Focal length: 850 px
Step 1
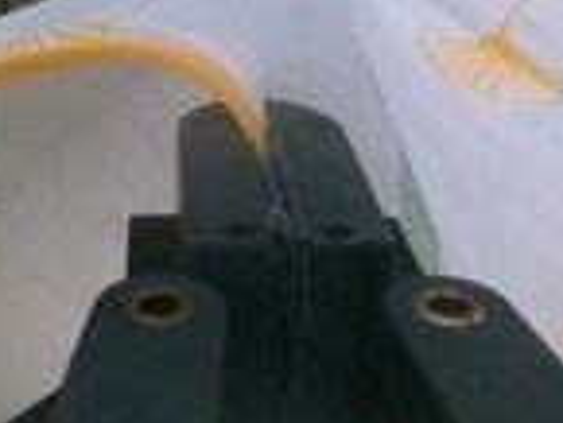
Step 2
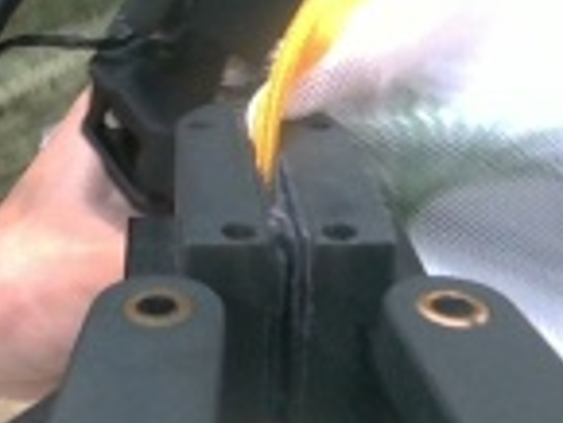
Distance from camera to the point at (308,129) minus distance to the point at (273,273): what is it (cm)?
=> 2.7 centimetres.
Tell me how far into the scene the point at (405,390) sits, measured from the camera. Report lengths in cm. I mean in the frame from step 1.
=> 6.9 centimetres.
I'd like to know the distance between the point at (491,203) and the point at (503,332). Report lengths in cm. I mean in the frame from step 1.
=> 19.7 centimetres.
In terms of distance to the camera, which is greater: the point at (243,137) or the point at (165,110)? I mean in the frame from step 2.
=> The point at (165,110).
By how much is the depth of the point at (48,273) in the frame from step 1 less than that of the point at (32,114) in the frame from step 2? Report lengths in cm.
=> 8.4 centimetres.
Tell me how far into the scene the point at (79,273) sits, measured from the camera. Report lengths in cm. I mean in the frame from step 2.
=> 21.5 centimetres.
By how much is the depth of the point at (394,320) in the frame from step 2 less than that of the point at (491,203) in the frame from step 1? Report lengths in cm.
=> 19.1 centimetres.
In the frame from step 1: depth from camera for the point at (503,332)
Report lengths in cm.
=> 7.1 centimetres.
